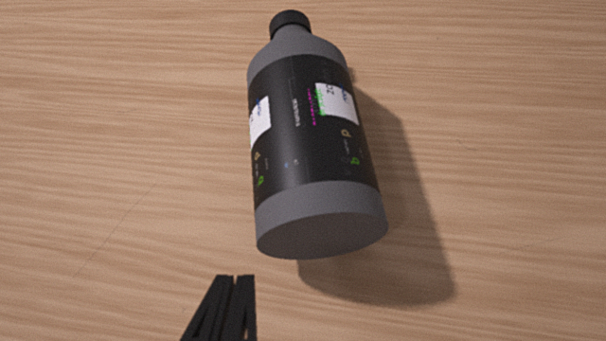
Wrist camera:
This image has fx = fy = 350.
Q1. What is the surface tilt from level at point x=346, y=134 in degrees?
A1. 35

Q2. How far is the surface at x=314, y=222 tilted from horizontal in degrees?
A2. 90

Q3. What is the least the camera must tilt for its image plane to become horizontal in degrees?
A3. 30

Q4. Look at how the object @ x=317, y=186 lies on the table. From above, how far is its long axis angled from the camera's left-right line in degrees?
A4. 83

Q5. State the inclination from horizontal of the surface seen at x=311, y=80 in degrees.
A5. 13

